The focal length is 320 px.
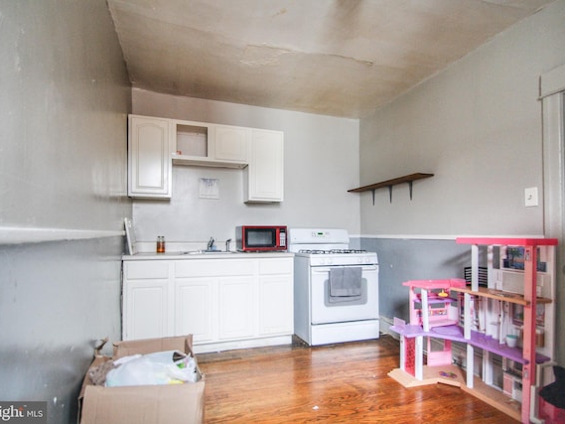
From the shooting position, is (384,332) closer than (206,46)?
No

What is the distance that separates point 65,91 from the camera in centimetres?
123

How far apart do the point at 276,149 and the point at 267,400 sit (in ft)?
7.98

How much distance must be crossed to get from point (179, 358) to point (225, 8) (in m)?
2.17

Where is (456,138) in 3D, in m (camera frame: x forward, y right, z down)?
(2.72, 1.50, -0.64)

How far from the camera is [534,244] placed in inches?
71.6

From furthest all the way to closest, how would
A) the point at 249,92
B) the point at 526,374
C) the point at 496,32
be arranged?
the point at 249,92 → the point at 496,32 → the point at 526,374

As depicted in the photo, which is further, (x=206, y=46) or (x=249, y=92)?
(x=249, y=92)

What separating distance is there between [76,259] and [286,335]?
7.55ft

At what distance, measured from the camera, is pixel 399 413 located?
1.93m

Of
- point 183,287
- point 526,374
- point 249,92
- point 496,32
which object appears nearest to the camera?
point 526,374

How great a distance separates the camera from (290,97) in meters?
3.62

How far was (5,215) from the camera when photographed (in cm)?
77

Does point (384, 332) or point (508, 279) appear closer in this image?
point (508, 279)

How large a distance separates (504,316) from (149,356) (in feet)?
7.35

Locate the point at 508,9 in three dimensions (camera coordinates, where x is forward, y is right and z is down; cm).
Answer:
(205, 149, -133)

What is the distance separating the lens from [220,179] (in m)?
3.69

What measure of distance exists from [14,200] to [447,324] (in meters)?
2.72

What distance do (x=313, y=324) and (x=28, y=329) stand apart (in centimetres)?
255

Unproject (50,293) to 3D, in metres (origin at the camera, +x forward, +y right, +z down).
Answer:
(1.07, -0.75, 0.26)

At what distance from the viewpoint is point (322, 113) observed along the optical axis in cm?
408

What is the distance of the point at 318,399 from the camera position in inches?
83.3

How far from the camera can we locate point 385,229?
12.0 feet
